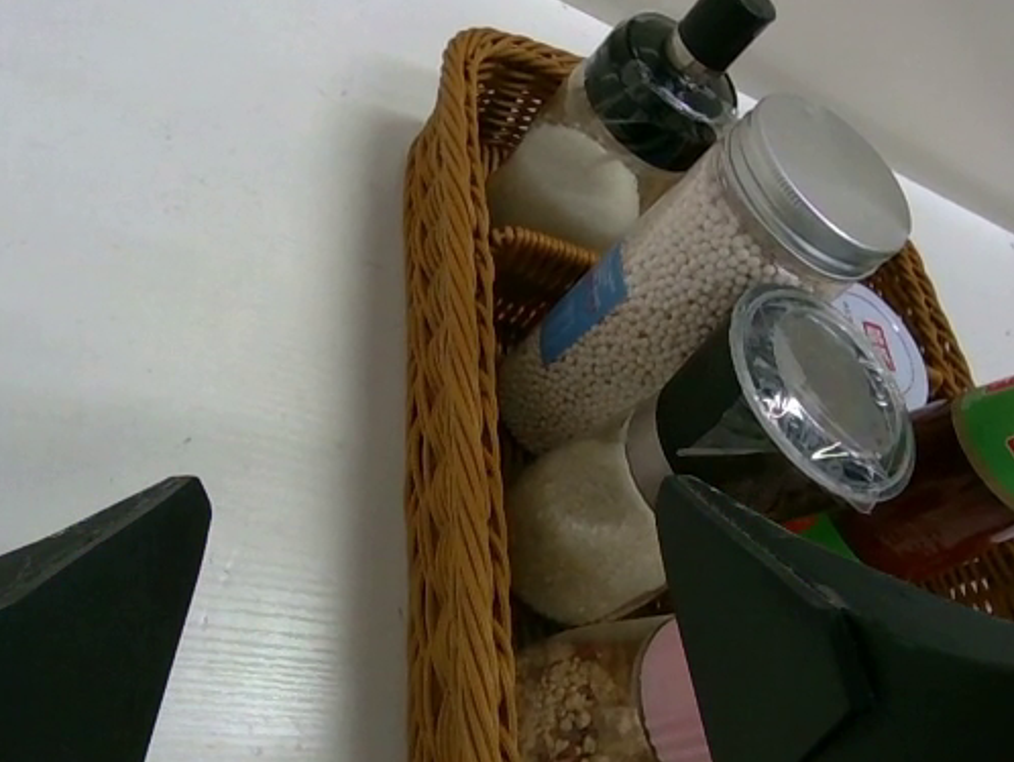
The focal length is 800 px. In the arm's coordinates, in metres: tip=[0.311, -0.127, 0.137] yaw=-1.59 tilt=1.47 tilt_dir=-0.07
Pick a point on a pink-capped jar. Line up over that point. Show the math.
Pink-capped jar: pixel (622, 732)
Spot straight below the gripper: (249, 660)
Gap right in the picture: about 0.084 m
Gap up in the picture: about -0.026 m
Picture right, in the arm's axes = (cos(yaw), sin(yaw)) = (cos(-1.59), sin(-1.59)) = (-0.019, -1.000)
Picture up, in the arm's axes = (-sin(yaw), cos(yaw)) = (1.000, -0.019)
Move = gap right * picture right + gap up * picture up = 0.084 * (-0.019, -1.000) + (-0.026) * (1.000, -0.019) = (-0.028, -0.084) m
Target = tip + move = (0.311, -0.127) + (-0.028, -0.084) = (0.283, -0.211) m
Length of the move = sqrt((-0.028)^2 + (-0.084)^2) = 0.089 m
Lined up before moving (within 0.02 m)? 0.089 >= 0.02, so no
